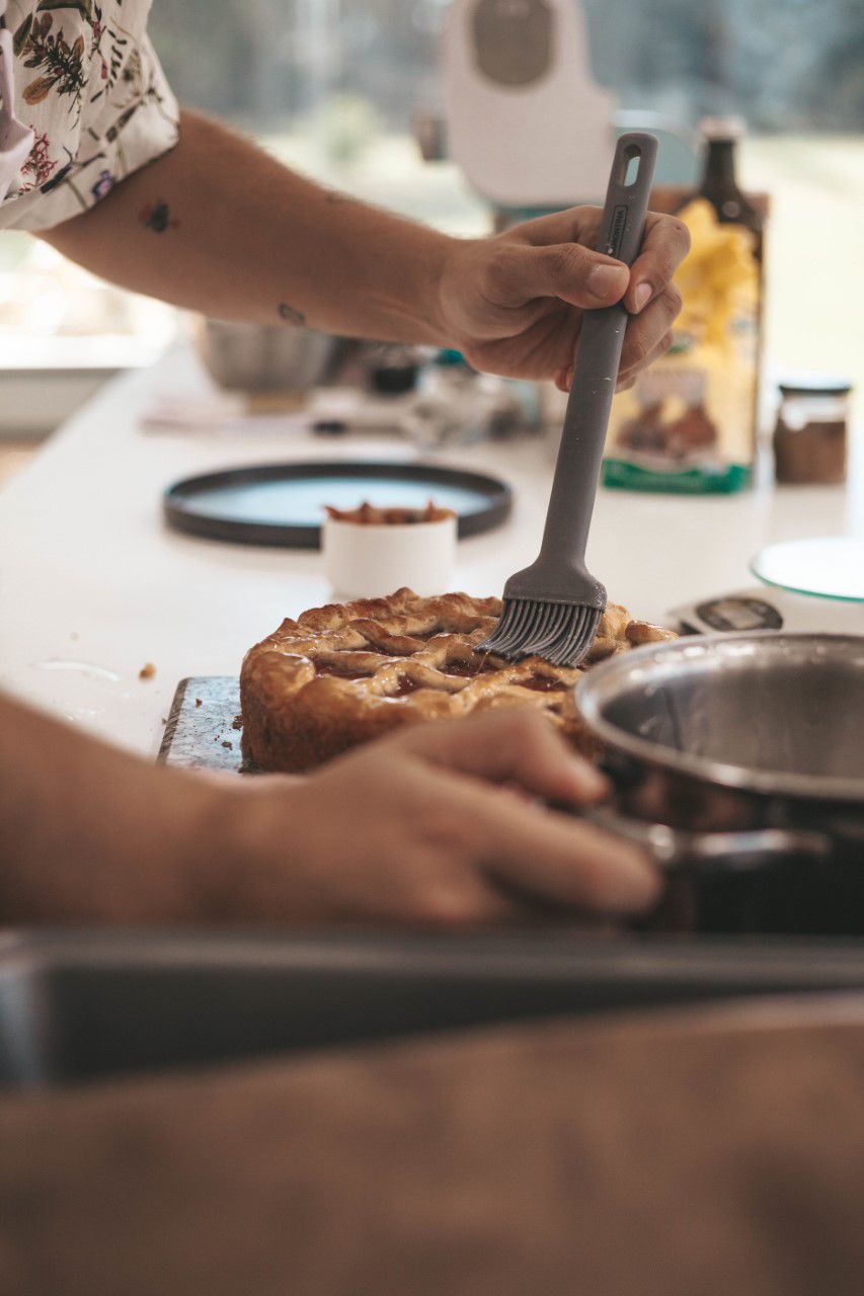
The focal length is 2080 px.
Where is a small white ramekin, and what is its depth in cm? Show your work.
Pixel: (389, 556)
Endpoints: (324, 559), (454, 555)
Apparent size = sqrt((454 - 324)^2 + (559 - 555)^2) = 130 px
Actual size ≈ 7.3 cm
Depth = focal length * actual size / apparent size = 2080 * 7.3 / 130 = 116.8 cm
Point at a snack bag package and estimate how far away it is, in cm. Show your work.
Pixel: (698, 373)
Endpoints: (670, 491), (737, 214)
Apparent size = sqrt((737 - 670)^2 + (491 - 214)^2) = 285 px
Actual size ≈ 19.5 cm
Depth = focal length * actual size / apparent size = 2080 * 19.5 / 285 = 142.3 cm
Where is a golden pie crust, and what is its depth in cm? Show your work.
Pixel: (400, 674)
Endpoints: (240, 694), (673, 635)
Apparent size = sqrt((673 - 240)^2 + (694 - 635)^2) = 437 px
Actual size ≈ 19.0 cm
Depth = focal length * actual size / apparent size = 2080 * 19.0 / 437 = 90.4 cm
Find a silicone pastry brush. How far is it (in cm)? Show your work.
Pixel: (560, 568)
Endpoints: (541, 653), (638, 133)
Apparent size = sqrt((638 - 541)^2 + (653 - 133)^2) = 529 px
Actual size ≈ 24.1 cm
Depth = focal length * actual size / apparent size = 2080 * 24.1 / 529 = 94.8 cm
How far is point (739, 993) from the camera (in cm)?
61.6
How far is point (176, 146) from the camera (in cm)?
124.2
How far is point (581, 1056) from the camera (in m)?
0.600
